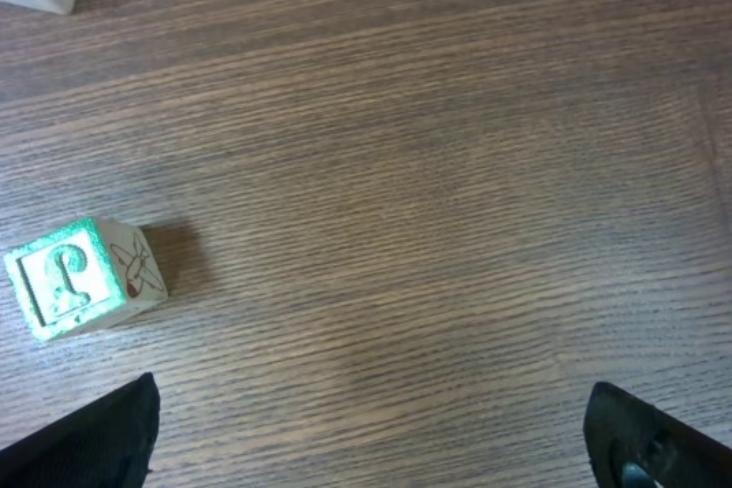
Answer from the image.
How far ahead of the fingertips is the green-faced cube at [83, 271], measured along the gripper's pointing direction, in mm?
45 mm
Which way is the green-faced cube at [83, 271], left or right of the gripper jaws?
left
